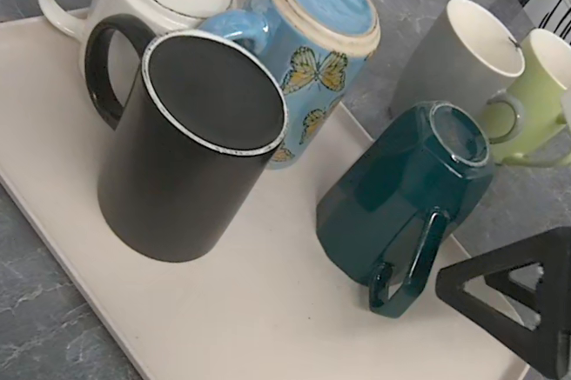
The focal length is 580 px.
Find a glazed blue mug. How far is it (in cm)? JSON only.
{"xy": [306, 23], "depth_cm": 33.8}
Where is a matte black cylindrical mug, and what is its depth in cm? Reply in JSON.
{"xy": [202, 114], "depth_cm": 28.4}
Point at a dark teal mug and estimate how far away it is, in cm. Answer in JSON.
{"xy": [416, 183], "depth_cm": 35.4}
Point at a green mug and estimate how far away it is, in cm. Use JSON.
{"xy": [555, 67], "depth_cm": 54.4}
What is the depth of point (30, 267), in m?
0.307
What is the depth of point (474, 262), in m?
0.309
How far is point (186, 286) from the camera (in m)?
0.344
